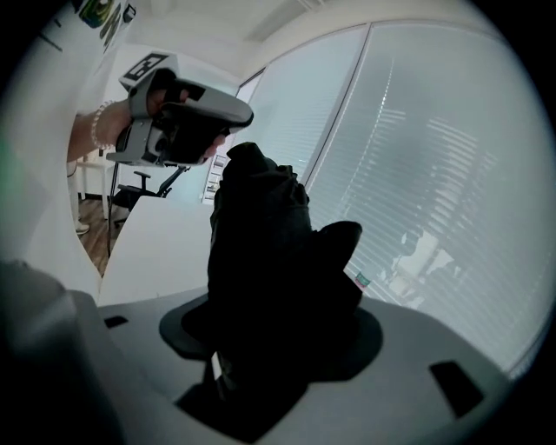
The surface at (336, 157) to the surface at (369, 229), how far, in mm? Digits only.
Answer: 301
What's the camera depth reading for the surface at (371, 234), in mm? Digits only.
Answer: 373
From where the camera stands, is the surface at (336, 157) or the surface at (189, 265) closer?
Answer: surface at (189, 265)
